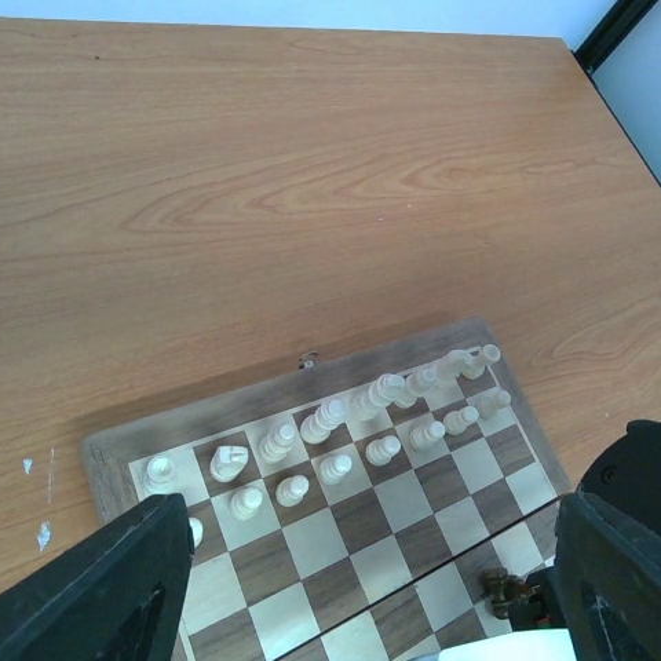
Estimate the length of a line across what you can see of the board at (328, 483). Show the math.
Physical span: about 14.5 cm
Edge pixels: (293, 372), (368, 610)
Span in the image = sqrt((368 - 293)^2 + (610 - 372)^2) = 250 px
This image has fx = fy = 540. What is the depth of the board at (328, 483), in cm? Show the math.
Depth = focal length * physical span / span in the image = 540 * 14.5 / 250 = 31.3 cm
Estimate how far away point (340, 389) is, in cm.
35.0
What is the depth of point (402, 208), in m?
0.47
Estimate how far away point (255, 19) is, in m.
0.50
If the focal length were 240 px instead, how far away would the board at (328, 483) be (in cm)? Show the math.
Depth = focal length * physical span / span in the image = 240 * 14.5 / 250 = 13.9 cm
